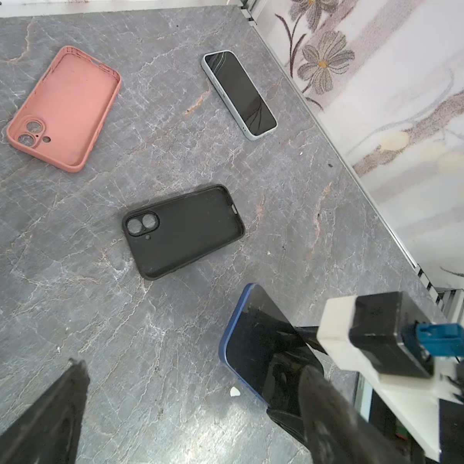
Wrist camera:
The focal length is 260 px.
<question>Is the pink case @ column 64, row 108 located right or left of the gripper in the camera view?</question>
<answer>left</answer>
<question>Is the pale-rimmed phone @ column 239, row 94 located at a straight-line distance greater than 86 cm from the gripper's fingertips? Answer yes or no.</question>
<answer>no</answer>
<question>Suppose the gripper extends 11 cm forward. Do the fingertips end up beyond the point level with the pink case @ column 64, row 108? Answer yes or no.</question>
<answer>no</answer>
